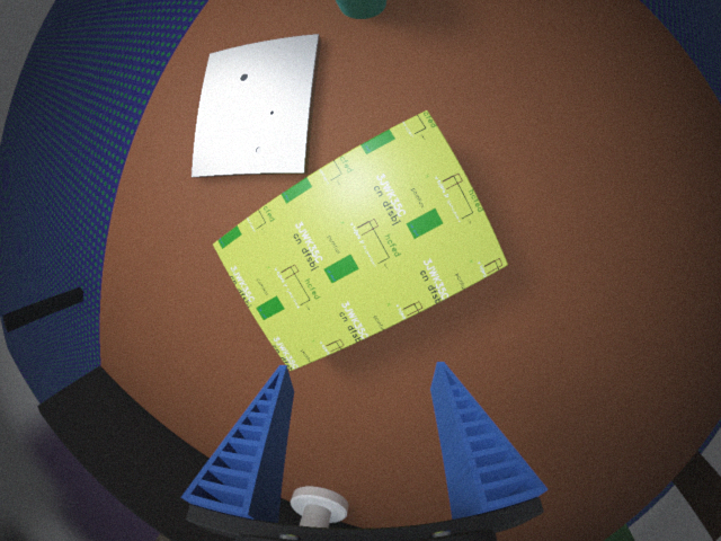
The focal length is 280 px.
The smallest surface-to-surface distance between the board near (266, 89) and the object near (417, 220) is 1.6 cm.
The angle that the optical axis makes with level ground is 76 deg.
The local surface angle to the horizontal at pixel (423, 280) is 0 deg.
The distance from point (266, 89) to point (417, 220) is 18.7 cm.
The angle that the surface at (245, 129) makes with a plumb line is 90 deg.
